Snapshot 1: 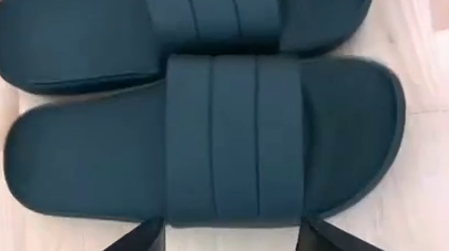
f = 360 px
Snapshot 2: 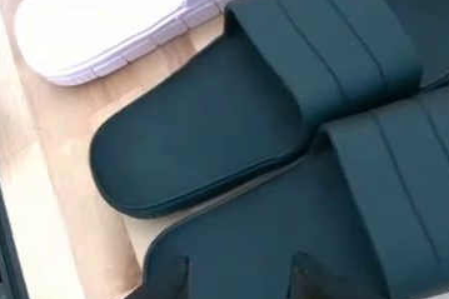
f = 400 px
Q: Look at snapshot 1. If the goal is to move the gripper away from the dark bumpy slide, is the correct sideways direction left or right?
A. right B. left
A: A
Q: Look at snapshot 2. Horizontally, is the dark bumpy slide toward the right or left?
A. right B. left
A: A
